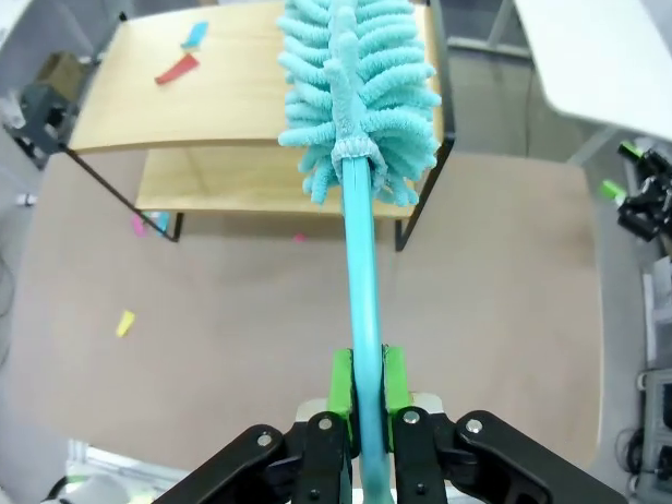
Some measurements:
depth at the teal duster at (359, 87): 13.0 cm
measured depth of point (504, 124): 165.0 cm
Euclidean the teal duster at (359, 87)–point (118, 242): 69.9 cm
farthest of point (255, 99) and point (311, 266): Point (311, 266)
point (393, 260) depth estimate: 66.6 cm
